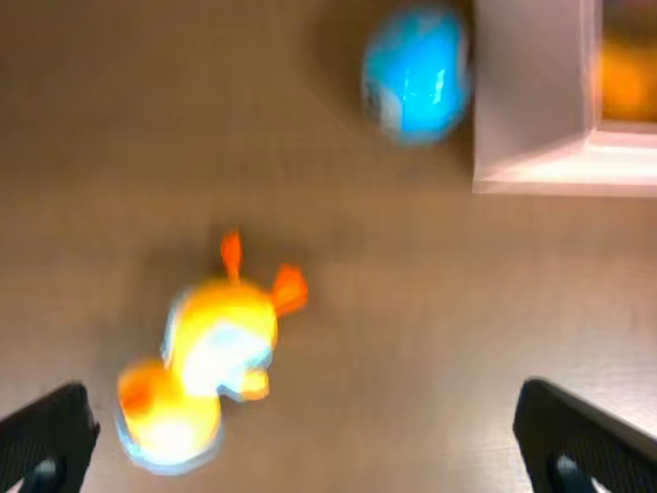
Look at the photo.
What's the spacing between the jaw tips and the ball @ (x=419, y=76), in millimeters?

178

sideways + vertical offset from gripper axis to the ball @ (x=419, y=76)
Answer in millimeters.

right: 55, up: 52

